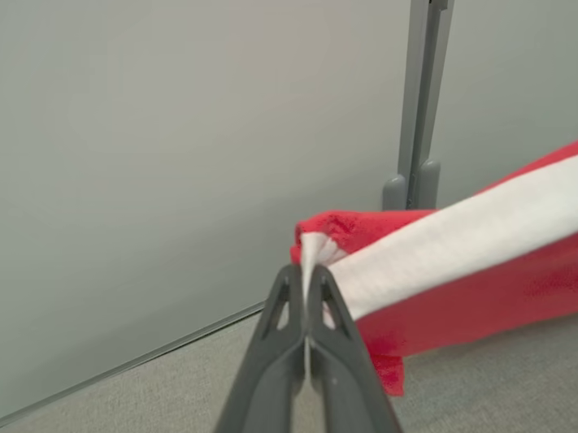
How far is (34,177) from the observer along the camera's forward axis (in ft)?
1.370

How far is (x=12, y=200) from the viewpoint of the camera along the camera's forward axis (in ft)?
1.375

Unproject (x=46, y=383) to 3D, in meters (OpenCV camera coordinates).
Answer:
(-0.324, 0.225, 0.537)

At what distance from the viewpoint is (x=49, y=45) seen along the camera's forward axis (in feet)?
1.184

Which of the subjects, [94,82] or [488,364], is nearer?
[488,364]

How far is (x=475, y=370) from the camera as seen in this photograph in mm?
261

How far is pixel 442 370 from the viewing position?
26.4 cm

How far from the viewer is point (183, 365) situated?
0.300 metres

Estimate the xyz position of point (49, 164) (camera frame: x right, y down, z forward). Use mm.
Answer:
(-236, -51, 415)

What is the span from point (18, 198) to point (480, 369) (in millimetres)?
454

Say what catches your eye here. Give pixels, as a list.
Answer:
- white hem band (543,212)

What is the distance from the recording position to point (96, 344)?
545 mm

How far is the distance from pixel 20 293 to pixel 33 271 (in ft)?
0.116

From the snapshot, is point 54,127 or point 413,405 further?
point 54,127

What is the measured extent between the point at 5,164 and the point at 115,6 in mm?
182

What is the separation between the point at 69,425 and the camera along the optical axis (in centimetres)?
27.7

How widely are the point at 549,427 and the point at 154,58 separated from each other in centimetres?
42.9
